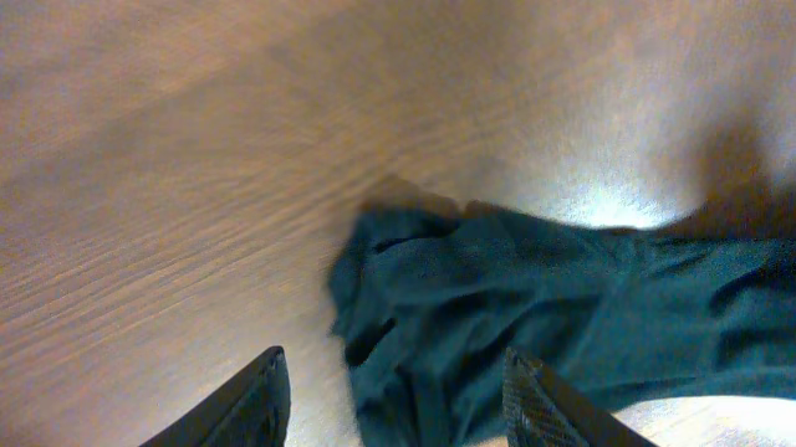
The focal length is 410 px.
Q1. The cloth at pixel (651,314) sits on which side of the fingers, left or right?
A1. right

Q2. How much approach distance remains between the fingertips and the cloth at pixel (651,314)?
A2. 14.3 cm

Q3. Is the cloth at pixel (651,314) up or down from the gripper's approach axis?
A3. down

